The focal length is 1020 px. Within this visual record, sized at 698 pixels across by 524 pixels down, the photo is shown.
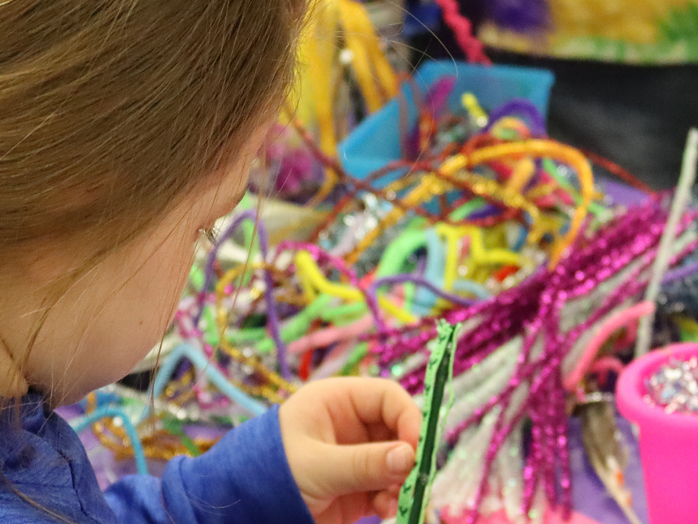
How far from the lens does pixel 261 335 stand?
0.72 m

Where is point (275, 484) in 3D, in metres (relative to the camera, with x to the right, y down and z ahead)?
(-0.03, 0.10, 0.48)

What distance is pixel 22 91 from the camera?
28 cm

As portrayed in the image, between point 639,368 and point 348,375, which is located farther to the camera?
point 348,375

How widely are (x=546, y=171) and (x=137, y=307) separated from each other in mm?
540

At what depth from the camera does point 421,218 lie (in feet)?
2.61

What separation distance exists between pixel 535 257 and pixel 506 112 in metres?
0.22

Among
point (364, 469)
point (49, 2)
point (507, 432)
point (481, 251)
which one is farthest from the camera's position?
point (481, 251)

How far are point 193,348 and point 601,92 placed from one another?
0.47 m

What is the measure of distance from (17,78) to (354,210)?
0.56 meters

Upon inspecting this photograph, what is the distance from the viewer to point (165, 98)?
0.98 feet

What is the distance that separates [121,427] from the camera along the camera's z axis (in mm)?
630

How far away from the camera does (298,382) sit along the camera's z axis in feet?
2.22

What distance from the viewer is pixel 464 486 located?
578 mm

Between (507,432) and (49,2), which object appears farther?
(507,432)

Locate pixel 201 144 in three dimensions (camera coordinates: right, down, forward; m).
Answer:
(-0.04, -0.04, 0.32)

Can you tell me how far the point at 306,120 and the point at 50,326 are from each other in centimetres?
64

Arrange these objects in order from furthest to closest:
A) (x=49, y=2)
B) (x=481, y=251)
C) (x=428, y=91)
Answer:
(x=428, y=91) > (x=481, y=251) > (x=49, y=2)

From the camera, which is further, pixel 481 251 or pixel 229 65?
pixel 481 251

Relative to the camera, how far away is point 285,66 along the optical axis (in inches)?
13.4

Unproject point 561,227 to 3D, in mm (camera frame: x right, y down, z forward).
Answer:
(160, -26, 762)

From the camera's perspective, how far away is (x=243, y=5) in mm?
313

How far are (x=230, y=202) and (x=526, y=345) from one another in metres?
0.33
